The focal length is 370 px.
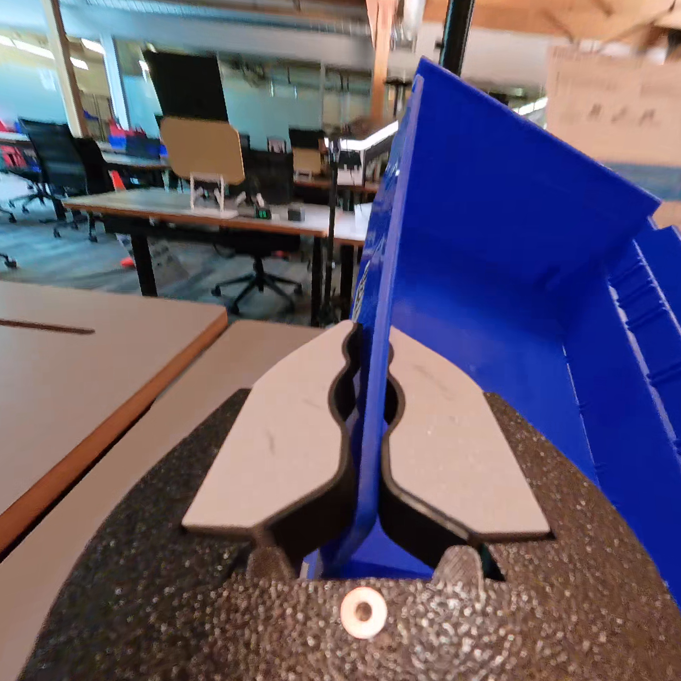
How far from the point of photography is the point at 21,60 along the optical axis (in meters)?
5.45

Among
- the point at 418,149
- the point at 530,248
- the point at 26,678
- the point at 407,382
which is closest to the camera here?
the point at 26,678

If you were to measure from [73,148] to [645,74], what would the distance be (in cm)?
442.9

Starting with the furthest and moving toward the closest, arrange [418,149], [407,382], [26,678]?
[418,149], [407,382], [26,678]

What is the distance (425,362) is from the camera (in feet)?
0.34

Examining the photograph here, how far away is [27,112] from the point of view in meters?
5.25

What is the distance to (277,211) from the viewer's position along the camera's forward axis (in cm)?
207.4

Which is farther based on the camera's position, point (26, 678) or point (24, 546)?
point (24, 546)

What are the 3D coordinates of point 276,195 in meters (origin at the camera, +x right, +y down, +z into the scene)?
(-0.459, -1.065, 2.854)

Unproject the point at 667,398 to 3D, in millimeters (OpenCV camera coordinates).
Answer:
(198, 35, 207)

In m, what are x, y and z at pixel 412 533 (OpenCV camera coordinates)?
(0.014, 0.037, 0.068)

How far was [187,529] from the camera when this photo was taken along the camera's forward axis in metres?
0.06

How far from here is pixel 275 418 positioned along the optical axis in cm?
8.6

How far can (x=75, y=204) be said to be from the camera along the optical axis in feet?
5.95

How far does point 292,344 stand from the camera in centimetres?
69.0

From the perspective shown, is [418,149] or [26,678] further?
[418,149]

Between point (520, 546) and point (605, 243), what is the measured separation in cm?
32.1

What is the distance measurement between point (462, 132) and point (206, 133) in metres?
1.73

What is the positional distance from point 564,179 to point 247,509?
12.33 inches

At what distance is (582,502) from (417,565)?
4.22 inches

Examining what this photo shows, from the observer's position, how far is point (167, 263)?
2.61 meters

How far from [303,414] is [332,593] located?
4.1cm
